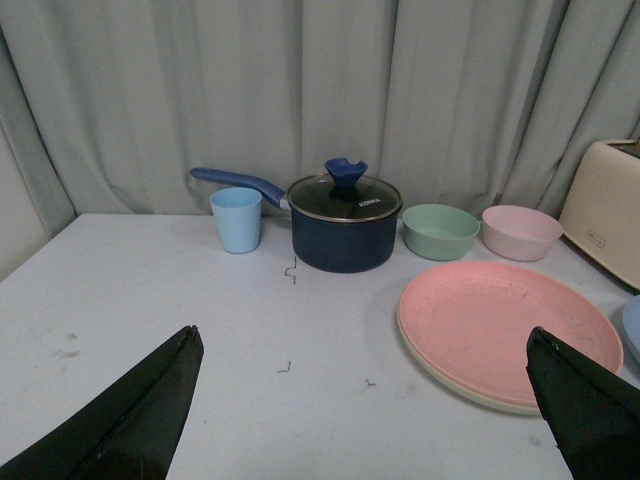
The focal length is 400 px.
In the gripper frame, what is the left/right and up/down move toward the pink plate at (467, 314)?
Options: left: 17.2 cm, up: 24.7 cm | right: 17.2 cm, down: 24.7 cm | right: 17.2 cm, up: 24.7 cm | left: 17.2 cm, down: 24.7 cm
right: 17.2 cm, down: 24.7 cm

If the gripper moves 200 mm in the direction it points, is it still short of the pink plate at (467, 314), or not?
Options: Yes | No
Yes

